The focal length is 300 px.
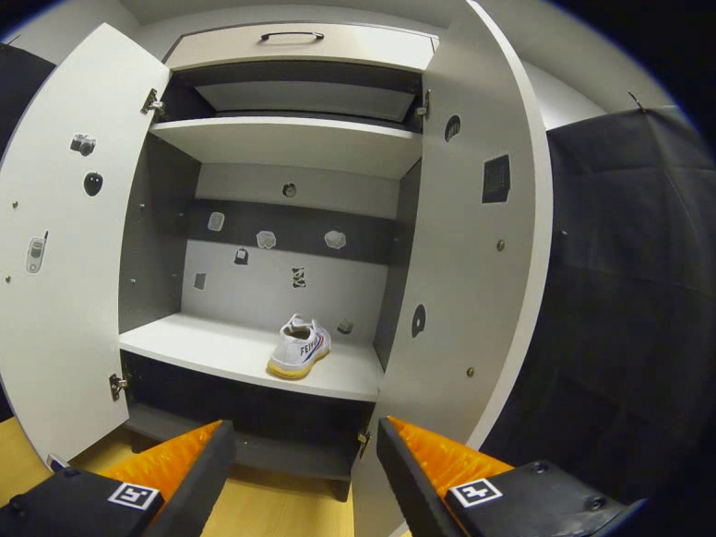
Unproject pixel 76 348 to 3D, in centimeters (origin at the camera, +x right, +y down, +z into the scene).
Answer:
(-39.6, 12.3, 26.1)

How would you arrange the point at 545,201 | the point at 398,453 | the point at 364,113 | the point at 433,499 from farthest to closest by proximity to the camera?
the point at 364,113
the point at 545,201
the point at 398,453
the point at 433,499

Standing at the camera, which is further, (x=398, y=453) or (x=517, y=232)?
(x=517, y=232)

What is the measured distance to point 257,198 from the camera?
2.186ft

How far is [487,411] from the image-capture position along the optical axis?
0.509ft

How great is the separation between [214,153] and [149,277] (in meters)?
0.341

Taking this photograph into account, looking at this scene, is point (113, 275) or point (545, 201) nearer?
point (545, 201)

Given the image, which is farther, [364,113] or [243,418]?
[364,113]

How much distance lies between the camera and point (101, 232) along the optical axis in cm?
31.4

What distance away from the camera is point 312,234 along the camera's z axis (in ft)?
2.220

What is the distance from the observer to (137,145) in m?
0.349

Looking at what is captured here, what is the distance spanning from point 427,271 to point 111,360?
0.517m

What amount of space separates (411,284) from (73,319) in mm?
477

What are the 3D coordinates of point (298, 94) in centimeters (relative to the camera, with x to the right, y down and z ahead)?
(-10.8, -44.3, 54.3)

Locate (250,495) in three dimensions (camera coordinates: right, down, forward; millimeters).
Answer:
(-183, 498, 383)

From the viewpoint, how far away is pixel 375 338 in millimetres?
663

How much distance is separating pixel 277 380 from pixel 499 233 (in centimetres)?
36.5

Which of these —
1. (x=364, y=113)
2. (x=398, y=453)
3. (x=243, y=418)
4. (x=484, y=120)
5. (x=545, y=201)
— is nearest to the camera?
(x=398, y=453)

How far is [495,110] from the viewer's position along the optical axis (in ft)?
0.625

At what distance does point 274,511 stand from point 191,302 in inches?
23.34

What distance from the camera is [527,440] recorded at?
690 mm

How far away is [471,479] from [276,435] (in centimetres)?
52.6

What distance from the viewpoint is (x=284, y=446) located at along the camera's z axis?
0.442 metres
